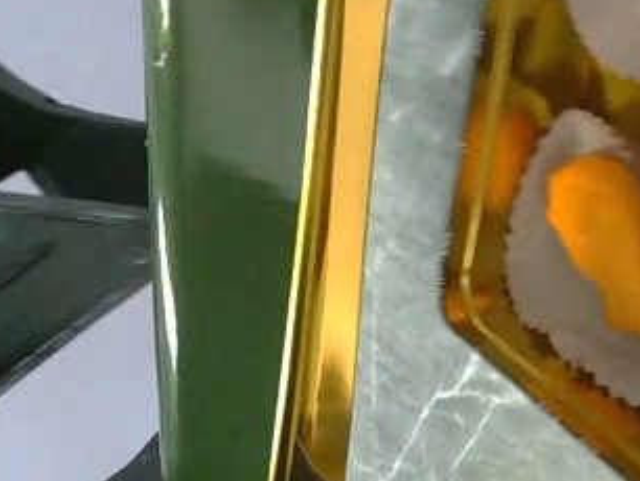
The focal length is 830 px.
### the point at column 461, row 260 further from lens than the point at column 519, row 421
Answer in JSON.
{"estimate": false}

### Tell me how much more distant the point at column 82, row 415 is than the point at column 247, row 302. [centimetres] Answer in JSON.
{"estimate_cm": 69.0}

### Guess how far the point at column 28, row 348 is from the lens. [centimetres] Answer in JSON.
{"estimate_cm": 22.3}

